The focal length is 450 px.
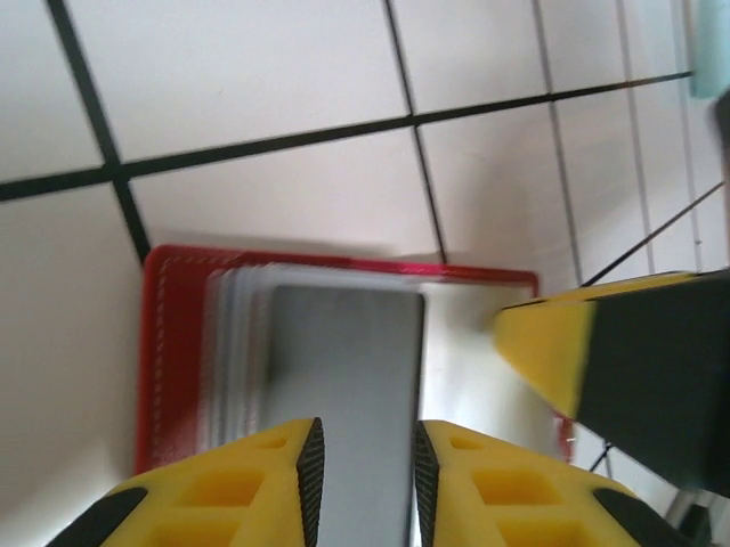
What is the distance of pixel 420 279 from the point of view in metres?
0.157

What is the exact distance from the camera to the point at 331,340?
5.05 inches

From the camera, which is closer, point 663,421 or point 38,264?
point 38,264

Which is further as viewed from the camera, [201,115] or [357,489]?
[357,489]

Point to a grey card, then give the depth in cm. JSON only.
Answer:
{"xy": [343, 365], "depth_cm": 13.1}

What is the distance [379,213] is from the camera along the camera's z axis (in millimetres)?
151

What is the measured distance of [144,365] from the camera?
101 mm

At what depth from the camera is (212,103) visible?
4.53 inches

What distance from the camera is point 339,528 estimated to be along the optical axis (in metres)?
0.132

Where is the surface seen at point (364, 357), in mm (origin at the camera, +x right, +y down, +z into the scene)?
(0, 24, 136)

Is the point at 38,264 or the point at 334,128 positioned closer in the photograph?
the point at 38,264

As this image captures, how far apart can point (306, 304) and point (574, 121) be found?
19.0cm

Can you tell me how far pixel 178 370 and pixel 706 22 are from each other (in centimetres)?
43.0

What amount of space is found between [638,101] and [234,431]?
1.026 feet

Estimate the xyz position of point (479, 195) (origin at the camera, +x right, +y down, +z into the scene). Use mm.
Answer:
(48, -33, 185)

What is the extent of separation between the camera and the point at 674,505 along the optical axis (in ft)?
1.119

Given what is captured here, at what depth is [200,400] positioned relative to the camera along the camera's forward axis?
108mm

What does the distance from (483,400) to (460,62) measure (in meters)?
0.134
